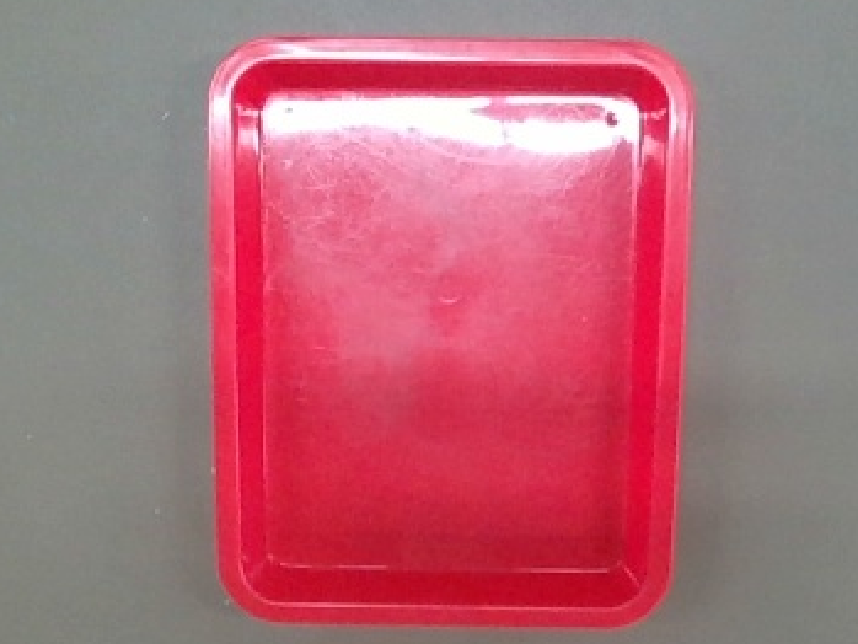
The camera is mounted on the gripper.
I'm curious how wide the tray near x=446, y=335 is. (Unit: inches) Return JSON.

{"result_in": 10.5}

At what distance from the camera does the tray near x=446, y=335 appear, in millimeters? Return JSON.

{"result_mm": 561}

